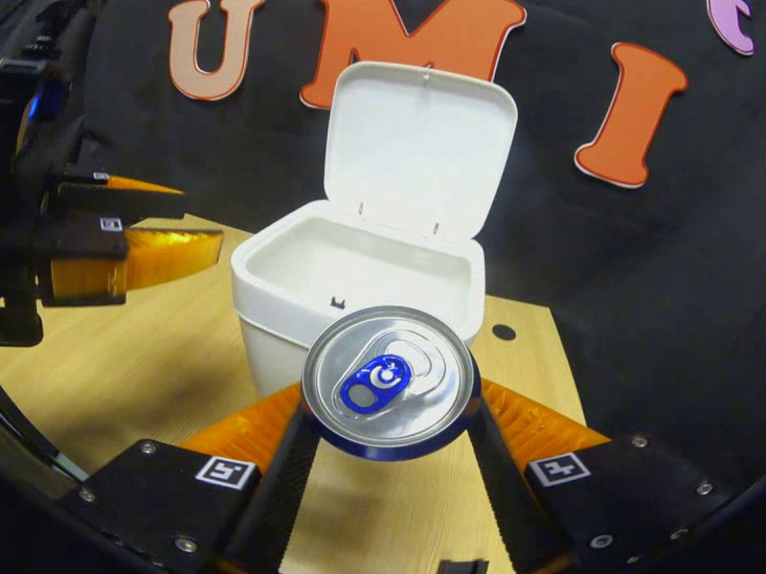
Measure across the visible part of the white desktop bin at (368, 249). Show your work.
True span ≈ 21.4 cm
Opposite edges: (278, 220), (482, 255)
Span in pixels = √((482 − 278)² + (255 − 220)²) = 207 px
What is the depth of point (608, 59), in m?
0.363
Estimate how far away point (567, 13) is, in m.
0.340
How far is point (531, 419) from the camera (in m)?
0.096
